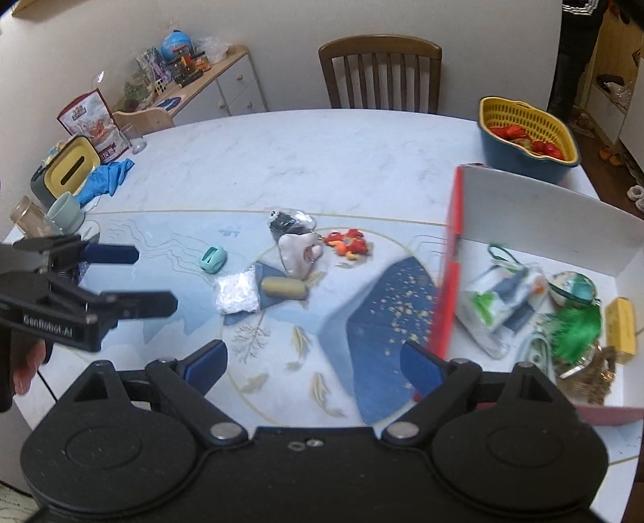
1. Say how far pixel [288, 214] is from pixel [444, 88]. I need it in centimetres. Just the number.
94.0
2. what is distance of pixel [444, 88] to the camera
I need it in centimetres. Just the number.
86.5
3. Do you think pixel [236, 205] or pixel [480, 188] is closer to the camera?
pixel [480, 188]
4. Pixel [250, 413] is less than 10 centimeters from camera, true?
No.
5. Tell me how far into the scene pixel [180, 451] sits, measured from the camera. I need it in centimetres. Just the number.
4.7
6. Distance of pixel [236, 205] relative to pixel [250, 413], in centimetres? Just the number.
30.6
7. Tell me how far into the scene pixel [288, 214] sits, measured from the camera. I need it in centimetres. Just the number.
36.0
8. Quick one: depth of pixel [345, 196], in centimetres? Just the number.
41.1
